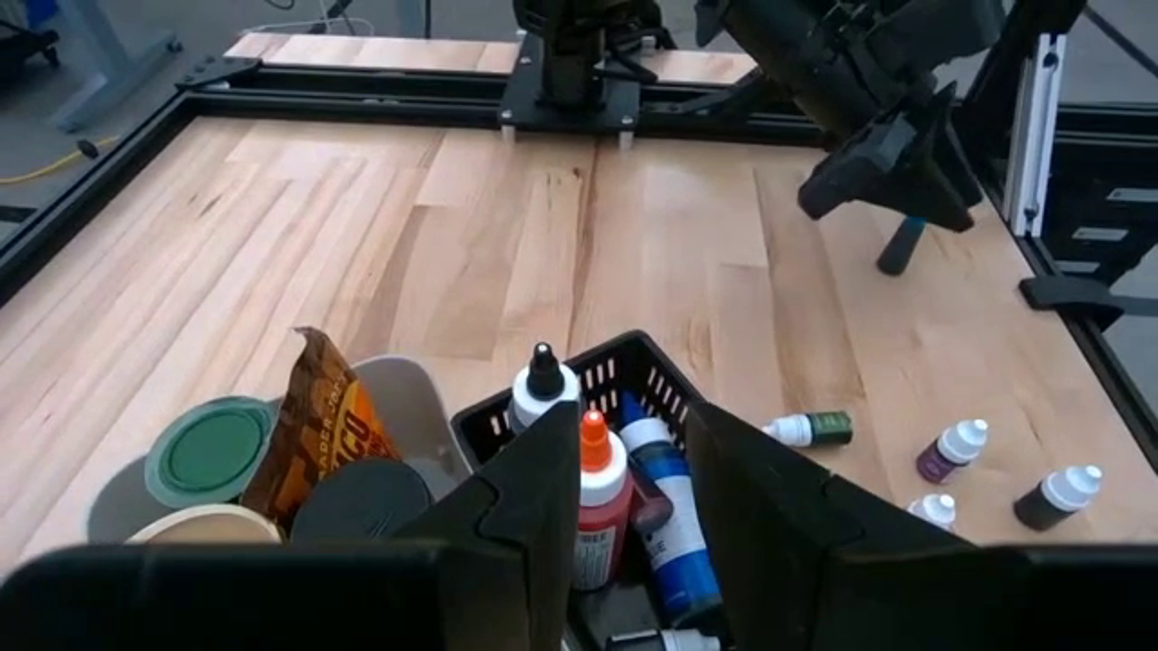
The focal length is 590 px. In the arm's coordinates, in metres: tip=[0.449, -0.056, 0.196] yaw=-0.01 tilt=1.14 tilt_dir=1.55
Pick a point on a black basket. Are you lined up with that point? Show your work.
Black basket: pixel (635, 355)
Spot straight below the gripper: below the picture
Gap right in the picture ≈ 0.021 m
Gap up in the picture ≈ 0.152 m
Picture right, in the arm's axes = (cos(yaw), sin(yaw)) = (cos(-0.01), sin(-0.01)) = (1.000, -0.010)
Picture up, in the arm's axes = (-sin(yaw), cos(yaw)) = (0.010, 1.000)
Move = gap right · picture right + gap up · picture up = 0.021 · (1.000, -0.010) + 0.152 · (0.010, 1.000) = (0.023, 0.152) m
Target = tip + move = (0.449, -0.056) + (0.023, 0.152) = (0.472, 0.096) m
Length of the move = √(0.023² + 0.152²) = 0.154 m
Lined up (within 0.02 m)? 0.154 ≥ 0.02, so no
